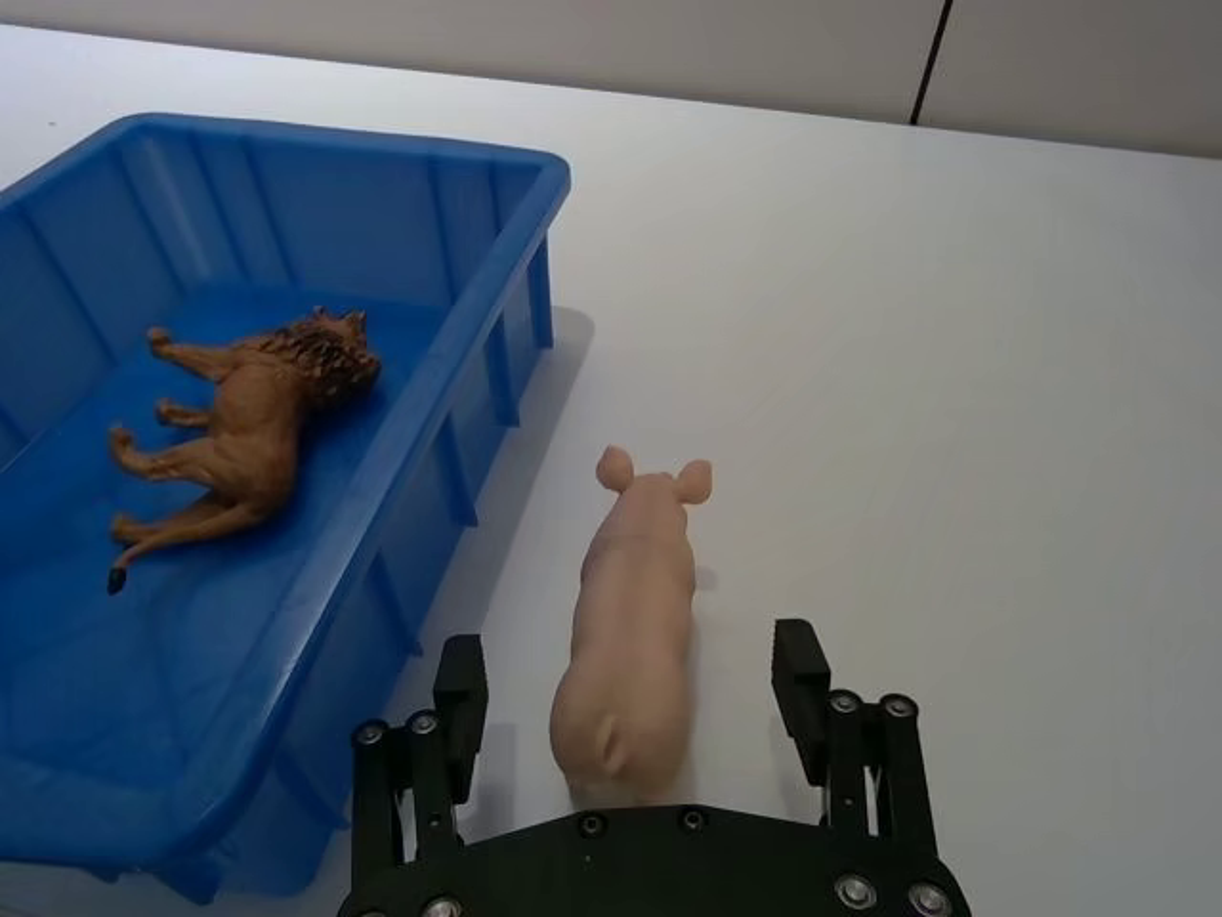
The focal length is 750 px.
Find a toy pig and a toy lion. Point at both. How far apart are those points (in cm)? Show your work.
Toy pig: at (631, 610), depth: about 16.6 cm
Toy lion: at (249, 411), depth: about 23.5 cm
Difference in the image plane: about 12.7 cm
Depth difference = 23.5 - 16.6 = 6.9 cm
Total distance = sqrt(difference in the image plane^2 + depth difference^2) = sqrt(12.7^2 + 6.9^2) = 14.5 cm
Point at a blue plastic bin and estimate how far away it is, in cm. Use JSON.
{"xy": [327, 148], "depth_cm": 27.5}
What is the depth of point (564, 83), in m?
0.496
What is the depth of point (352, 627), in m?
0.167
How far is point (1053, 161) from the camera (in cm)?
42.2
